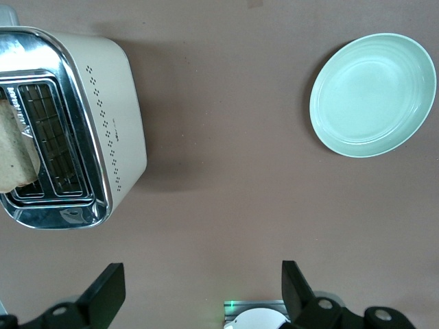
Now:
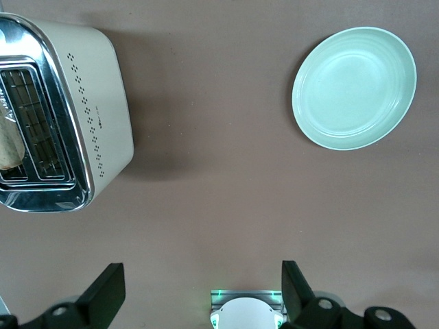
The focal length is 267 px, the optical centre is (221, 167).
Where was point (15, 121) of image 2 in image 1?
[32, 137]
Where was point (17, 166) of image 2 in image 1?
[32, 183]
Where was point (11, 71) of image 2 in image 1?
[27, 85]
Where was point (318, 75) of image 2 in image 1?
[335, 82]
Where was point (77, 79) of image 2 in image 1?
[96, 92]
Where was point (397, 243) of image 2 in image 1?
[414, 250]
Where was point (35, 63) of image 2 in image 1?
[54, 77]
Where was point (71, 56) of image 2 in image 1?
[90, 69]
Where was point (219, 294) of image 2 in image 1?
[232, 305]
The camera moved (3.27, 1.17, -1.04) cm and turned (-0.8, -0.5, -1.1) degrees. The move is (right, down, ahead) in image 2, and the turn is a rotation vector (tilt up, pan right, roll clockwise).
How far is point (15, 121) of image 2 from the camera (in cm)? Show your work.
Match in image 1: (32, 137)
Lens distortion: small
Without the rotation = (32, 137) rotated by (0.8, 0.5, 1.1) degrees = (36, 130)
Shift in x = 36 - 15 = 21 px
Pixels from centre = 36 - 221 = -185 px
Depth = (focal length * move right - pixels from centre * move ahead) / shift = (267 * 3.27 - (-185) * (-1.04)) / 21 = (873.09 - 192.4) / 21 = 680.69 / 21 = 32.4 cm
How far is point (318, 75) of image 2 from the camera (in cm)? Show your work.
Match in image 1: (335, 82)
Lens distortion: small
Without the rotation = (335, 82) rotated by (0.8, 0.5, 1.1) degrees = (340, 80)
Shift in x = 340 - 318 = 22 px
Pixels from centre = 340 - 221 = 119 px
Depth = (focal length * move right - pixels from centre * move ahead) / shift = (267 * 3.27 - 119 * (-1.04)) / 22 = (873.09 - (-123.76)) / 22 = 996.85 / 22 = 45.3 cm
